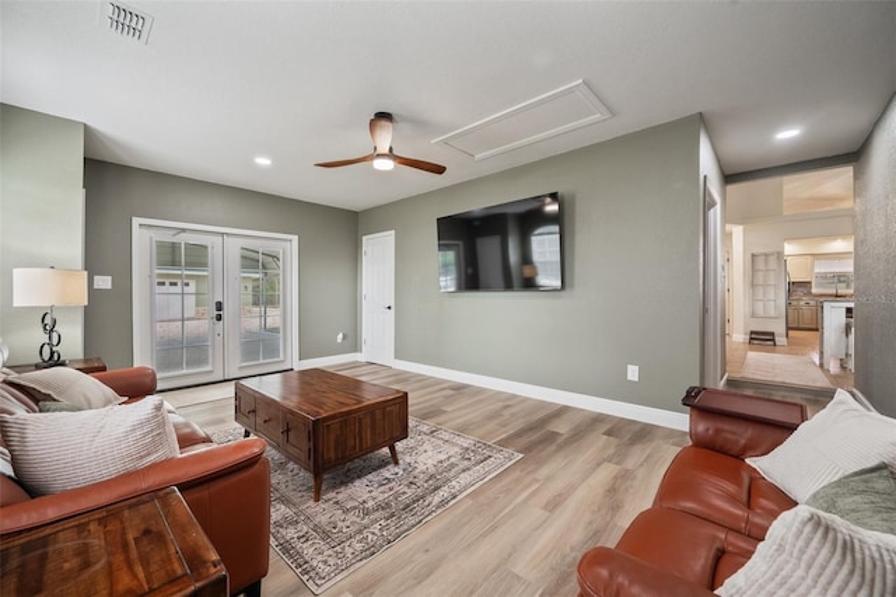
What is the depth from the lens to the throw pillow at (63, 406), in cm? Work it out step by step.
Edge pixels: (39, 409), (83, 409)
Actual size across the view ≈ 17.8 cm
Size in the image = 83 - 39 = 44 px
Focal length ≈ 360 px
Distance = focal length × actual size / size in the image = 360 × 17.8 / 44 = 145.6 cm
